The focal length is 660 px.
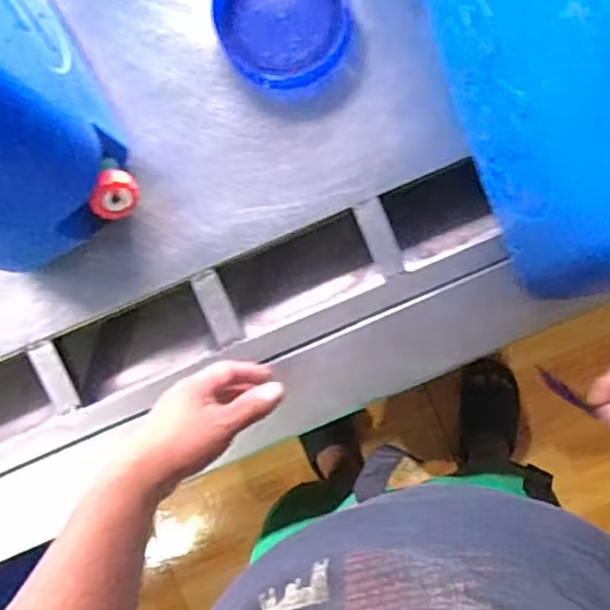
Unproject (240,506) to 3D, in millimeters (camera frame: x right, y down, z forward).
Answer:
(-128, 404, 1300)

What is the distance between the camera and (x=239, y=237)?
0.678 meters

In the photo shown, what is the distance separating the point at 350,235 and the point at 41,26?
0.307 m

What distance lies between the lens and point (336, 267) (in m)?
0.683

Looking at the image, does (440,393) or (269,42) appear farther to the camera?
(440,393)

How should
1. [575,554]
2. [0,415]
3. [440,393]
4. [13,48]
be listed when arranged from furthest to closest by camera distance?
[440,393], [0,415], [13,48], [575,554]

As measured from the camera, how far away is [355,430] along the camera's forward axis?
1290 mm

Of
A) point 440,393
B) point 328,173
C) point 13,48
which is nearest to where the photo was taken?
point 13,48

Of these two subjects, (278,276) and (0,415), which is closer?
(278,276)

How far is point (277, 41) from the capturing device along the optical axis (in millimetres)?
677

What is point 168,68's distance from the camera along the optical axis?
0.691m

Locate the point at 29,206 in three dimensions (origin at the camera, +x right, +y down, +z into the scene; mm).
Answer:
(-208, -72, 538)

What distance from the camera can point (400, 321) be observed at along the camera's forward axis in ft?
2.184

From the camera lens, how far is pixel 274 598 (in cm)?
31.3

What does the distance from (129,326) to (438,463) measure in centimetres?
72.4

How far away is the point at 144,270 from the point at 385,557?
18.10 inches

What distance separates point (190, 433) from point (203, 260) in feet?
0.795

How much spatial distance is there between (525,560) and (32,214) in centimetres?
44.9

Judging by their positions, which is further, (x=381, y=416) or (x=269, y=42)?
(x=381, y=416)

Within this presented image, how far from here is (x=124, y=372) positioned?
2.385ft

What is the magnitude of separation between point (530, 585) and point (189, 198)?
50.9 cm

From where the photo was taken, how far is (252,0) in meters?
0.673

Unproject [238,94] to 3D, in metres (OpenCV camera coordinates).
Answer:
(-0.062, -0.202, 0.680)
